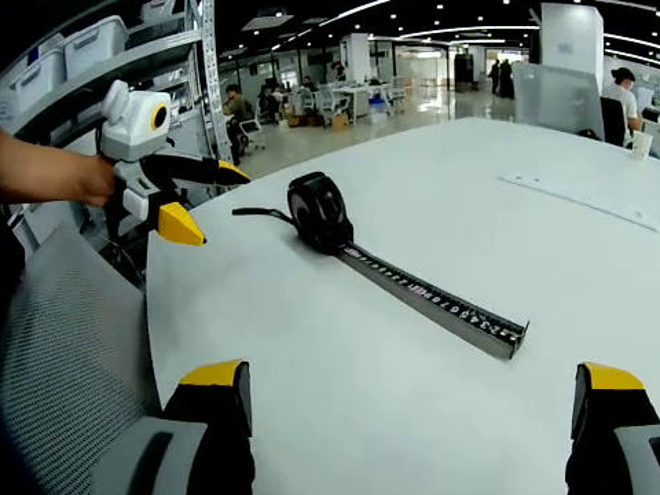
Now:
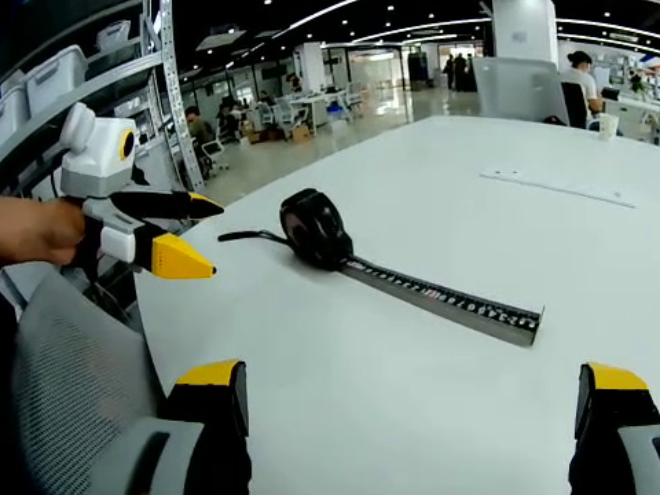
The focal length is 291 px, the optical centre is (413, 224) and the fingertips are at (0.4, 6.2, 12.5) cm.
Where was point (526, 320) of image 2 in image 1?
[508, 332]
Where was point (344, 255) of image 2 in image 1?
[343, 241]
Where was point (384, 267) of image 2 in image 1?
[378, 257]
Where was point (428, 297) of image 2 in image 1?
[414, 293]
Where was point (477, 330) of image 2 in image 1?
[457, 335]
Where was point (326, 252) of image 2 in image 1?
[325, 236]
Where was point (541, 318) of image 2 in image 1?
[524, 331]
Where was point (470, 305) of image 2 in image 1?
[454, 308]
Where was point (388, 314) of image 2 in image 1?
[377, 306]
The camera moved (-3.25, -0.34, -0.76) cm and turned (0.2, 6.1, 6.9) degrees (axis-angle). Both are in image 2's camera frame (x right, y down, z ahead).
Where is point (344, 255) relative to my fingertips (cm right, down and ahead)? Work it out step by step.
Match in image 1: (343, 241)
Lens distortion: small
Corrected for the turn = (343, 241) rotated by (-0.2, -6.1, -6.9) degrees = (312, 253)
Parallax in x = 312 - 344 = -32 px
Pixels from centre = 312 - 413 = -101 px
Depth = (focal length * move right - pixels from centre * move ahead) / parallax = (291 * (-3.25) - (-101) * (-0.76)) / (-32) = (-945.75 - 76.76) / (-32) = -1022.51 / (-32) = 32.0 cm
Right of the camera = (x - centre x) * depth / focal length = (344 - 413) * 32.0 / 291 = -7.6 cm
Down from the camera = (y - centre y) * depth / focal length = (255 - 224) * 32.0 / 291 = 3.4 cm
Offset = (right, down, depth) - fingertips = (-7.6, 3.4, 32.0) - (0.4, 6.2, 12.5) = (-8.0, -2.8, 19.5) cm
If I closed now, would that point be between the fingertips? no
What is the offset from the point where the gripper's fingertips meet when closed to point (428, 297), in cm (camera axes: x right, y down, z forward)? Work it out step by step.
Match in image 1: (414, 293)
Lens distortion: small
Corrected for the turn = (414, 293) rotated by (-0.2, -6.1, -6.9) degrees = (391, 296)
Parallax in x = 391 - 428 = -37 px
Pixels from centre = 391 - 413 = -22 px
Depth = (focal length * move right - pixels from centre * move ahead) / parallax = (291 * (-3.25) - (-22) * (-0.76)) / (-37) = (-945.75 - 16.72) / (-37) = -962.47 / (-37) = 26.0 cm
Right of the camera ~ 1.4 cm
Down from the camera ~ 6.7 cm
Offset = (right, down, depth) - fingertips = (1.4, 6.7, 26.0) - (0.4, 6.2, 12.5) = (1.0, 0.5, 13.5) cm
If I closed now, would that point be between the fingertips? no
